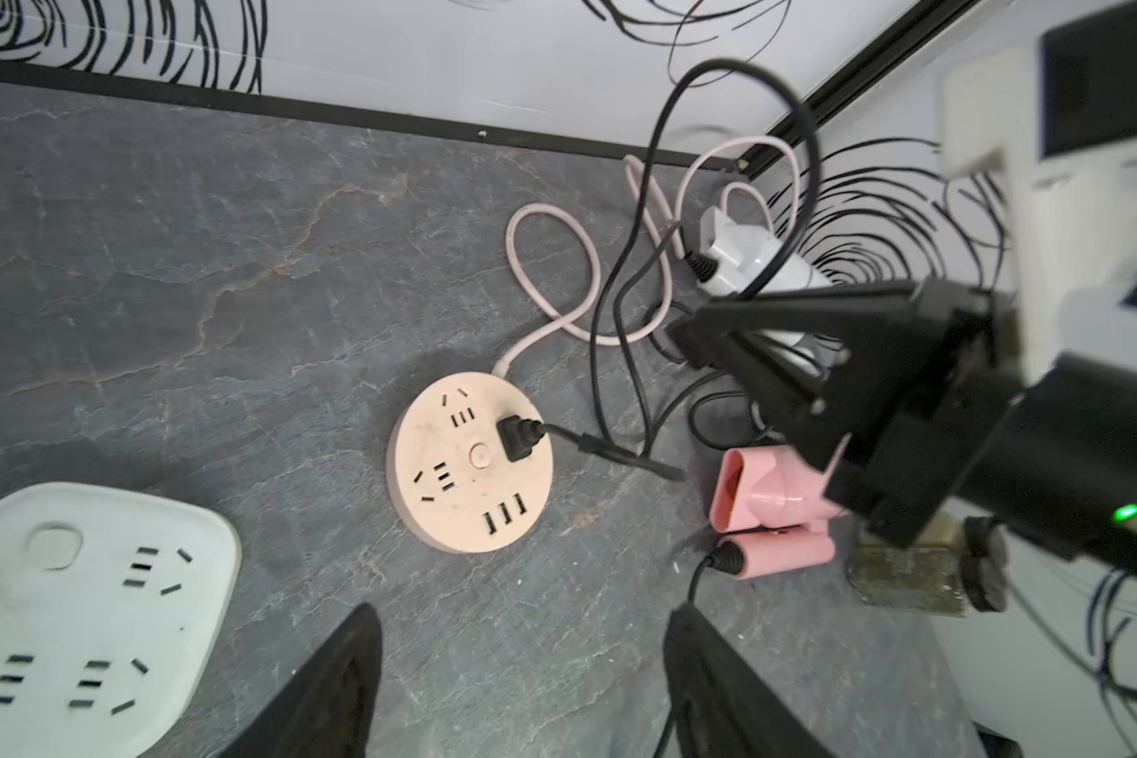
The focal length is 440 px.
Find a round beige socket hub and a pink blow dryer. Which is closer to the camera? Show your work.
Round beige socket hub: pixel (467, 498), depth: about 27.5 cm
Pink blow dryer: pixel (770, 490), depth: about 36.8 cm
Compare the depths: 27.5 < 36.8
Answer: round beige socket hub
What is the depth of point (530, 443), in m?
0.286
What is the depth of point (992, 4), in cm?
44.4
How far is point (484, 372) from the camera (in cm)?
33.9
